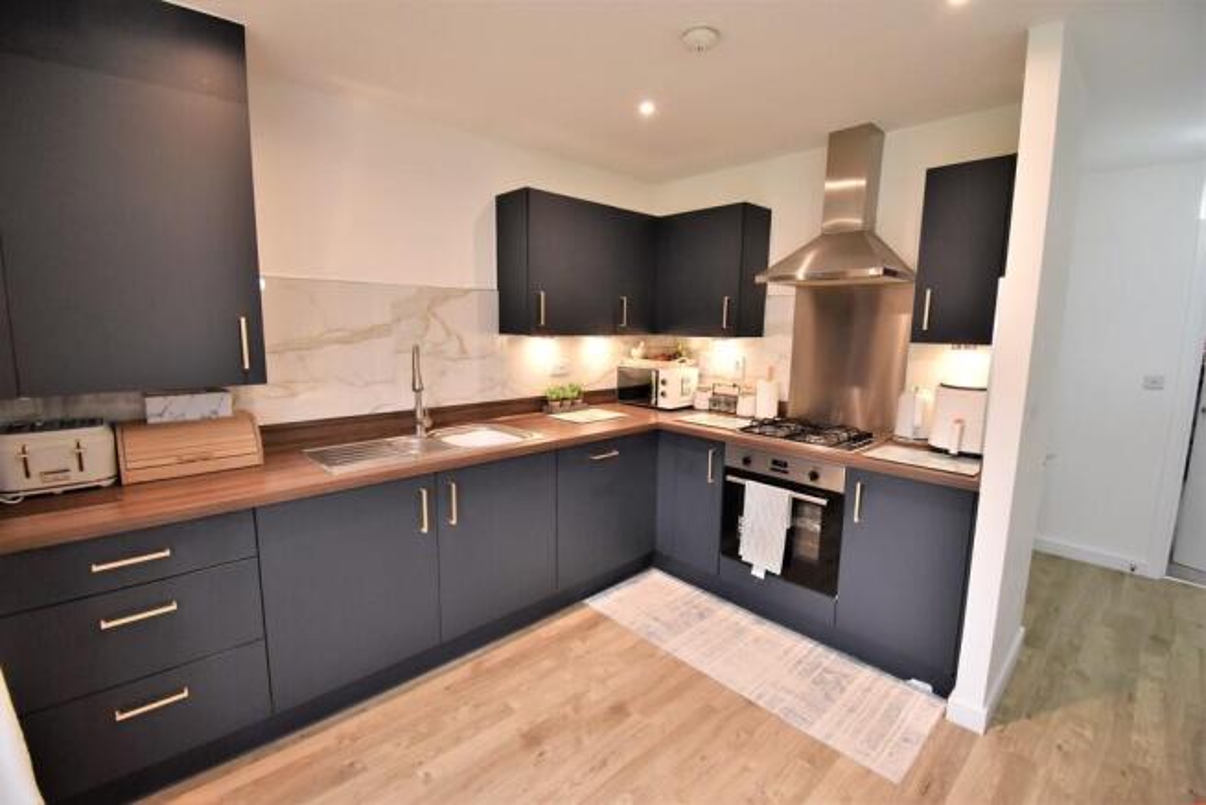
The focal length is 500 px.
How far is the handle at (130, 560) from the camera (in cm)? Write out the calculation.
Edges: (90, 570), (171, 552)
Physical size ≈ 22.5 cm
Apparent size = √((171 − 90)² + (570 − 552)²) = 83 px
Distance from the camera = focal length × physical size ÷ apparent size = 500 × 22.5 ÷ 83 = 135.5 cm
